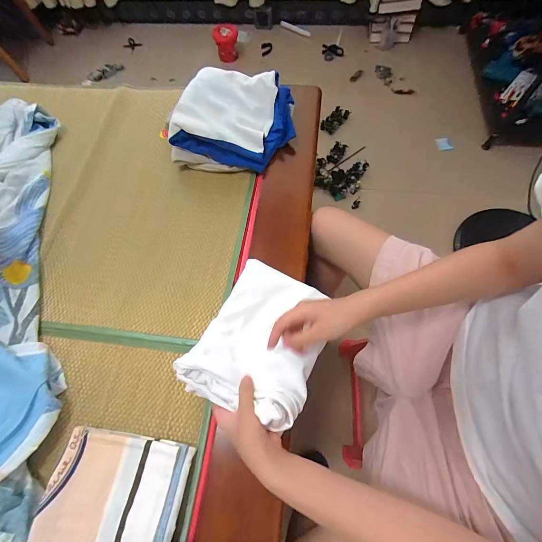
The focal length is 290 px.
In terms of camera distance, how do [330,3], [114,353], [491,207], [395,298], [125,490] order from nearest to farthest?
[395,298] → [125,490] → [114,353] → [491,207] → [330,3]

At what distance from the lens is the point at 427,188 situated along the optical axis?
47.27 inches

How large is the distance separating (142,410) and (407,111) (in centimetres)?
155.3

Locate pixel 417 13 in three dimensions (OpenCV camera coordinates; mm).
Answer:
(739, -1298, 1451)

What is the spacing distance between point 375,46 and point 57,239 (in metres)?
1.78

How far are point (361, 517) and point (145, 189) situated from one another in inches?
29.29

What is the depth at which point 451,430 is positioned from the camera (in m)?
0.39

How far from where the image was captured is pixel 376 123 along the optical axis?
1.33m

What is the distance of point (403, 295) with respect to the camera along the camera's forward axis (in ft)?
1.21

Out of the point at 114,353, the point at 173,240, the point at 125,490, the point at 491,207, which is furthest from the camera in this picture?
the point at 491,207

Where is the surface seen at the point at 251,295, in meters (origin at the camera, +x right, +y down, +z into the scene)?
(-0.033, 0.041, 0.476)

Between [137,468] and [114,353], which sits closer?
[137,468]

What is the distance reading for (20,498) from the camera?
1.436ft

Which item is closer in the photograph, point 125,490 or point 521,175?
point 125,490

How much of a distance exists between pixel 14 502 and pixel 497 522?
65.1cm

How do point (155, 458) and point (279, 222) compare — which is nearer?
point (155, 458)

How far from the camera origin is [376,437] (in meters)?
0.46

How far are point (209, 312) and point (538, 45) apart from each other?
183.7 centimetres

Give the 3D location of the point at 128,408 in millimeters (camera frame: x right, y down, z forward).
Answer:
(-256, 246, 516)

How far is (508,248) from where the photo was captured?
0.34 metres

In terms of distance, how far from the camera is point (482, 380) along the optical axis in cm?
37.8

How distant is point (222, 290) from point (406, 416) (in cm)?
38.4

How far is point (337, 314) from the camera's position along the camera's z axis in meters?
0.37
